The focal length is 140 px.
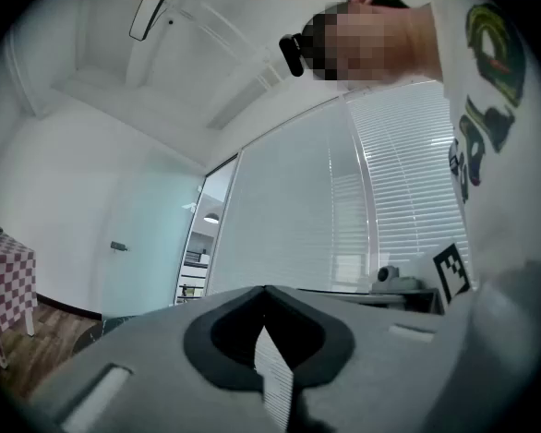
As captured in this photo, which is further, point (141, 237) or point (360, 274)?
point (141, 237)

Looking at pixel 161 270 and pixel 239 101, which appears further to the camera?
pixel 239 101

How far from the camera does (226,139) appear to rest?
192.5 centimetres

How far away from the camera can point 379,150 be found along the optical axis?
0.53 meters

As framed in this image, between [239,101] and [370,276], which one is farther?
[239,101]

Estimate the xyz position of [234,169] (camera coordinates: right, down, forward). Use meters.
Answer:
(-0.363, -0.487, 1.361)

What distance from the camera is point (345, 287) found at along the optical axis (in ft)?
1.53

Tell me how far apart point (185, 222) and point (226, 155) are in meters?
1.08

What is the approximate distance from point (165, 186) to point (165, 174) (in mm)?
156

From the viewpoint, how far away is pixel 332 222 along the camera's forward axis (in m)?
0.59

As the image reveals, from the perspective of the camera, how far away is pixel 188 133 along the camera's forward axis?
188.8cm

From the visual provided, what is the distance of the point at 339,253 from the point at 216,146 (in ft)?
8.06

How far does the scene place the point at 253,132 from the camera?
1.42m

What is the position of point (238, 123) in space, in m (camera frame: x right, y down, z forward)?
(-0.482, -1.455, 1.896)

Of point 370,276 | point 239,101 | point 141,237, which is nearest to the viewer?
point 370,276

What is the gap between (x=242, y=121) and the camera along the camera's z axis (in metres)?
1.82

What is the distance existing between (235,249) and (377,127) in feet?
3.73

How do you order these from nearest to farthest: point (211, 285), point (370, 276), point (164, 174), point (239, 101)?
point (370, 276) → point (211, 285) → point (164, 174) → point (239, 101)

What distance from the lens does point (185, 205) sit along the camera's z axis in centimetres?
177.1

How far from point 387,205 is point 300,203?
41.0cm

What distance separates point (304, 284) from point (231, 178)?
1.16 m

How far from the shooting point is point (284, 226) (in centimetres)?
75.4

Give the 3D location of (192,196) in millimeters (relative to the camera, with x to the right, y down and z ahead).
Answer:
(-1148, -305, 1868)
